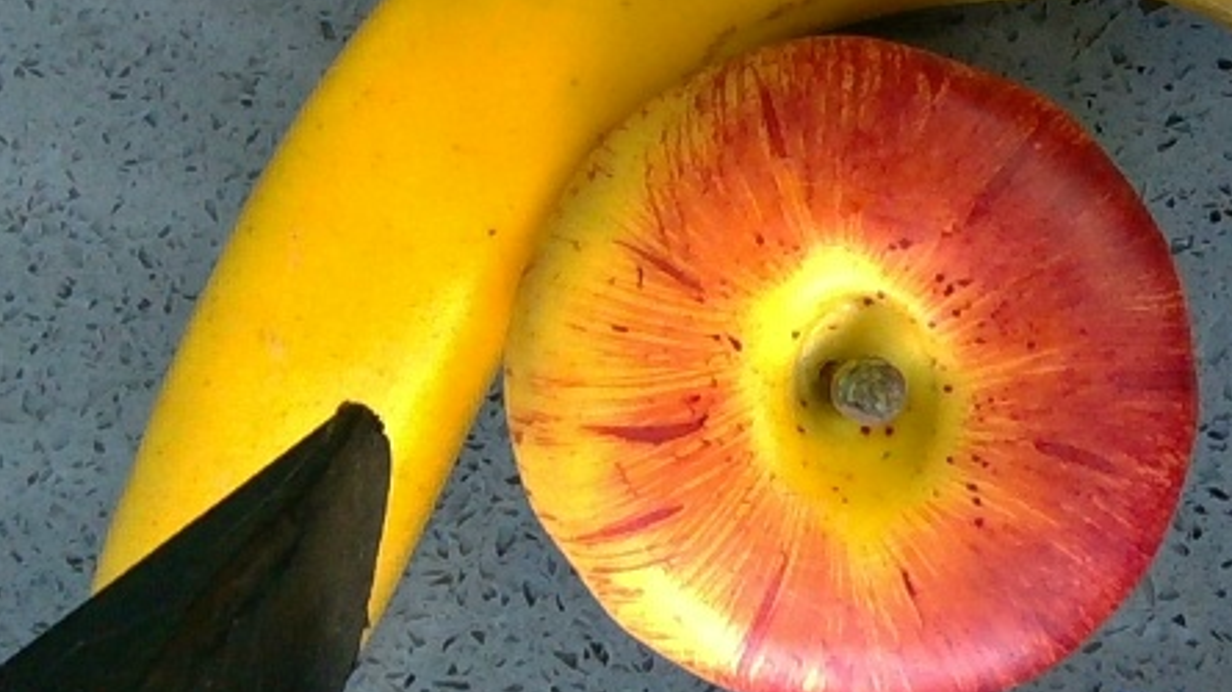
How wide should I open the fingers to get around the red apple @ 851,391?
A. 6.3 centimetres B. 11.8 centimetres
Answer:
A. 6.3 centimetres
